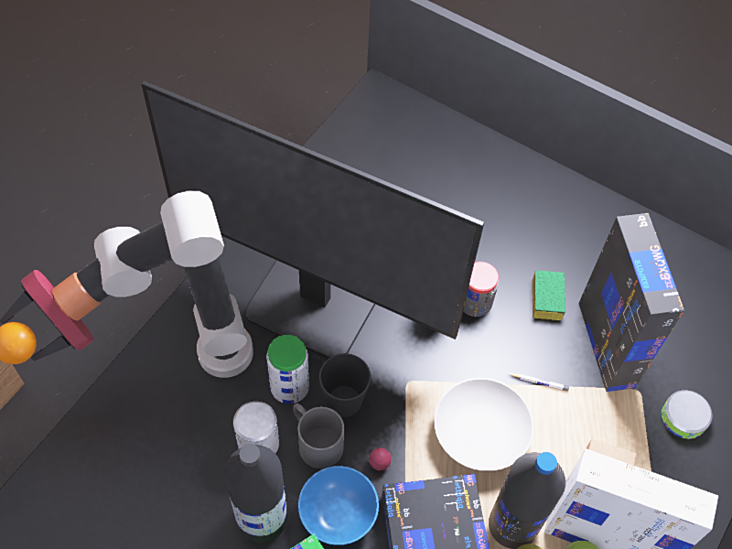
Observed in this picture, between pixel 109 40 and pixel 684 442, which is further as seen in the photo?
pixel 109 40

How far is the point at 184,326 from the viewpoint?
1.905m

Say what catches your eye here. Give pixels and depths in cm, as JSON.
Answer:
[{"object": "pencil", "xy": [541, 382], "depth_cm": 185.7}, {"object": "bowl", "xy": [339, 505], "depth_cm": 172.8}]

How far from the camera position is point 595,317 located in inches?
73.61

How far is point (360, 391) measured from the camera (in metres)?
1.819

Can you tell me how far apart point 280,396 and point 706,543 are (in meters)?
0.793

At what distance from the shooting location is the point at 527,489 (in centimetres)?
149.4

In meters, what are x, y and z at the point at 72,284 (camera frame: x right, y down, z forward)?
(-0.472, 0.015, 1.589)

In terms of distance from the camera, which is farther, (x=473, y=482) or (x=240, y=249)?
(x=240, y=249)

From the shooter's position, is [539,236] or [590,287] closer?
[590,287]

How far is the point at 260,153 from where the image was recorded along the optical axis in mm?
1571

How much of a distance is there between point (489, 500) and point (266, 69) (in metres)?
1.866

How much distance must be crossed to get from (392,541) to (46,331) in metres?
1.402

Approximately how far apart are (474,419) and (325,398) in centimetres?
27.9

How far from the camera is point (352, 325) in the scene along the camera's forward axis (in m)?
1.906

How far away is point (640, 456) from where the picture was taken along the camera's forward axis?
5.895 feet

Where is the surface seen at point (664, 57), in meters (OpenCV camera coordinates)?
(0.989, -0.719, 3.267)

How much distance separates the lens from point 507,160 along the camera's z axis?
2138mm
